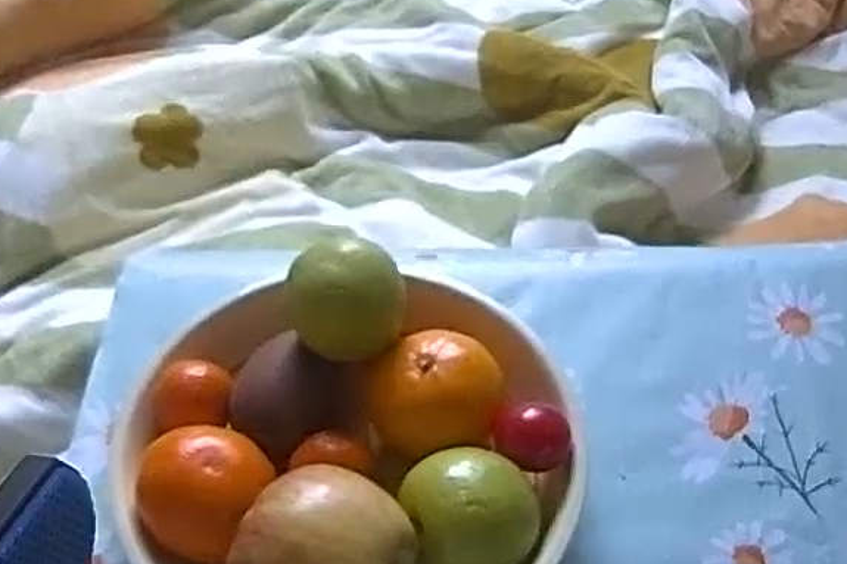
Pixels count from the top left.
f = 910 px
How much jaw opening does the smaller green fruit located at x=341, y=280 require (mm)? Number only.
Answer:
48
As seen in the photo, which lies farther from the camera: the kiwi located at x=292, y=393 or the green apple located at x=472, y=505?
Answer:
kiwi
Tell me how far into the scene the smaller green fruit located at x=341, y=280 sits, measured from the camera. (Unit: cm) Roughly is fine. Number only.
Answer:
37
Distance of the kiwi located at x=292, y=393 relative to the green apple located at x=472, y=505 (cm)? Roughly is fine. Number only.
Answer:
10
